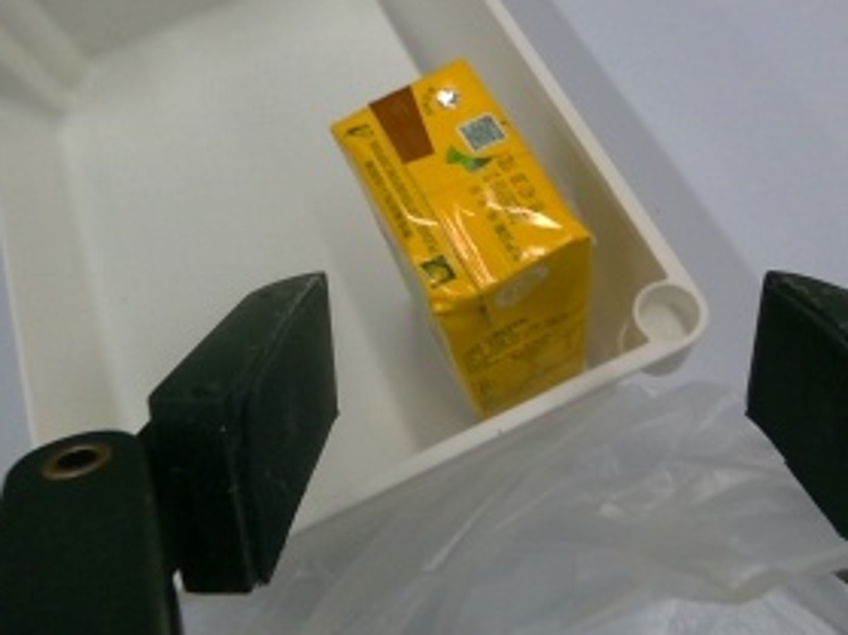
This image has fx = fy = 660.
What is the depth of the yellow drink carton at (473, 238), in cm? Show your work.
Actual span ≈ 3.9 cm
Edge pixels: (408, 273), (558, 194)
Span in pixels = sqrt((558 - 408)^2 + (273 - 194)^2) = 170 px
Distance from the camera = focal length * actual span / span in pixels = 660 * 3.9 / 170 = 15.1 cm
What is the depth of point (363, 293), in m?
0.265
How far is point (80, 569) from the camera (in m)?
0.052
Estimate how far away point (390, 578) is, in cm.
16.9
